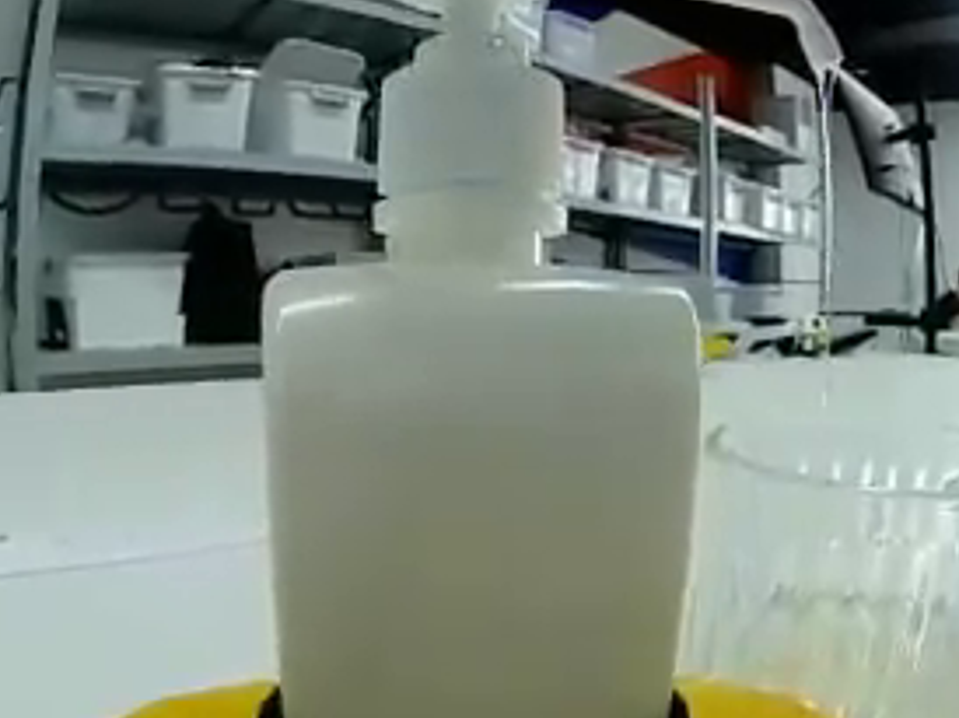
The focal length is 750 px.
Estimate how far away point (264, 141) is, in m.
2.06
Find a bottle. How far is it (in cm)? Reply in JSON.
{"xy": [484, 415], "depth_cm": 8.5}
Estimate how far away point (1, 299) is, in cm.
209.9
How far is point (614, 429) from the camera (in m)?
0.09
